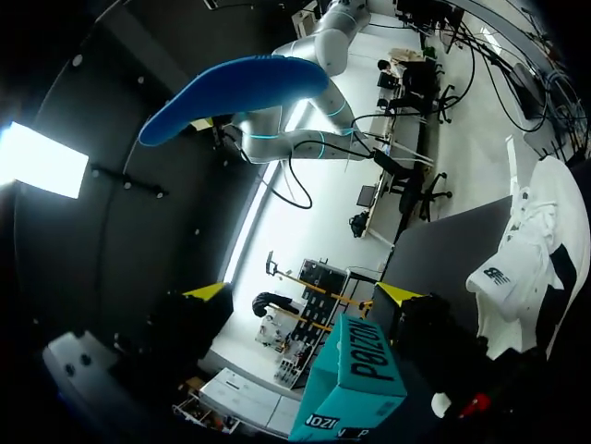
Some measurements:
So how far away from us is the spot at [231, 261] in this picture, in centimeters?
The camera is 311cm from the spot at [231, 261].
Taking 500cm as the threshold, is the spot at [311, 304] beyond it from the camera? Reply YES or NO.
NO
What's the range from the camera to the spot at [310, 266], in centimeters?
Its depth is about 281cm.
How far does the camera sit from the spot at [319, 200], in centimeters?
It's 329cm away.
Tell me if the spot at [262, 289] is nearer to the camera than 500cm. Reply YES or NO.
YES
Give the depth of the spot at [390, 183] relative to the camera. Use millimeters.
I'd say 2165mm.
